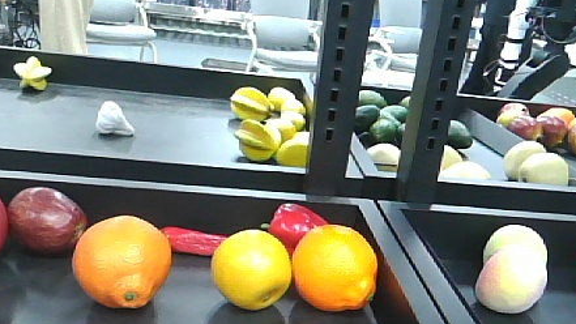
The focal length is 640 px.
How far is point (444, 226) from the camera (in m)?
0.854
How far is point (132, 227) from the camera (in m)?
0.641
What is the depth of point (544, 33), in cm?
253.0
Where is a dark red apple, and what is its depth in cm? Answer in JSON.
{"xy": [48, 222], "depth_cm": 71.6}
